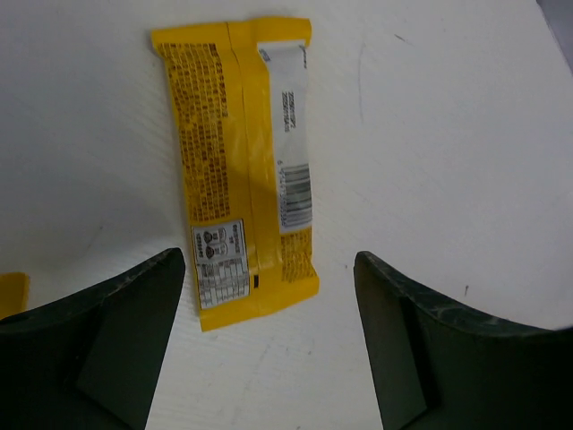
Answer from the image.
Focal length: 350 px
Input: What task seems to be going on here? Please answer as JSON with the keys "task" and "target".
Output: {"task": "reaching for or handling an object with a gripper", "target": "yellow packet"}
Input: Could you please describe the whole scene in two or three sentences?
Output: A yellow packet with printed text and a barcode lies on a plain, pale surface, between the dark fingers of a gripper. Part of another yellow object shows at the left edge, and there is a darker area in the top right corner.
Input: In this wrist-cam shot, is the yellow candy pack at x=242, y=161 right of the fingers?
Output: No.
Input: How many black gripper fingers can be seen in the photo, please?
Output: Two fingers
